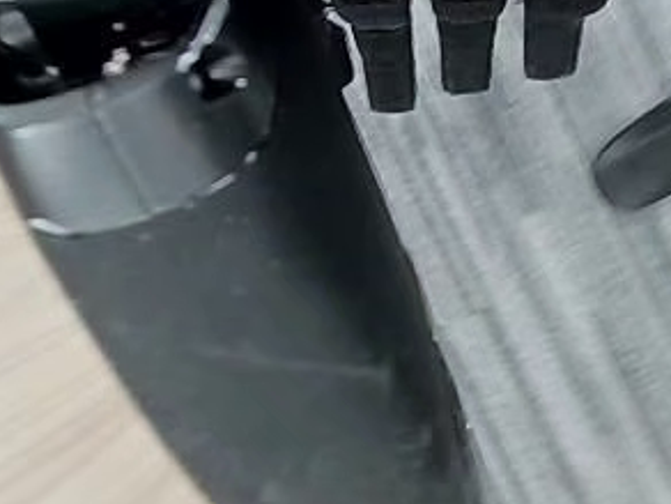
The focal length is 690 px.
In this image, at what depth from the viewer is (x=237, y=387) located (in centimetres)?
7.5

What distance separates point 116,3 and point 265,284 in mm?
28

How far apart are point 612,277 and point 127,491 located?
1.486ft

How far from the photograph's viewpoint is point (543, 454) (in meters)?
0.72

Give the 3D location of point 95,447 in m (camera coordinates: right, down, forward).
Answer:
(-0.124, 0.099, 0.393)

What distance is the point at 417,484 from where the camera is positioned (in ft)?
0.29

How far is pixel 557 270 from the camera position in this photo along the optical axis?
2.152 feet

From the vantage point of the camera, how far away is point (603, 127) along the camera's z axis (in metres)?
0.60

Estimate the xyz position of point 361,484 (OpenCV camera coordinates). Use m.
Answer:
(0.003, 0.026, 0.085)

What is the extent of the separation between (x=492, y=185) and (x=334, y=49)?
59.5 centimetres

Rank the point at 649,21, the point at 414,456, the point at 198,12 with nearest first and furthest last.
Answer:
the point at 198,12 → the point at 414,456 → the point at 649,21

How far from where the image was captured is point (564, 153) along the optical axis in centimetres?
61.3

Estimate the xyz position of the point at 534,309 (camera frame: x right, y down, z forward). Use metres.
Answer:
(0.194, 0.055, 0.676)

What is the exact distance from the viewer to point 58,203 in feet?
0.20

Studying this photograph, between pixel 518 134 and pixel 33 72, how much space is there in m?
0.60

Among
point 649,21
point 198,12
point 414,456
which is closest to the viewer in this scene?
point 198,12

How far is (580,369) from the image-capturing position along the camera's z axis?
0.69 meters

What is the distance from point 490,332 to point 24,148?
0.67 m

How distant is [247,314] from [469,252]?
620mm

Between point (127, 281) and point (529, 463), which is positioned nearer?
point (127, 281)

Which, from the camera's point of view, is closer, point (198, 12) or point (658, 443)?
point (198, 12)

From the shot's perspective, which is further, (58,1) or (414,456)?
(414,456)

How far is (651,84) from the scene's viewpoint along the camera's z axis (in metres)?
0.57
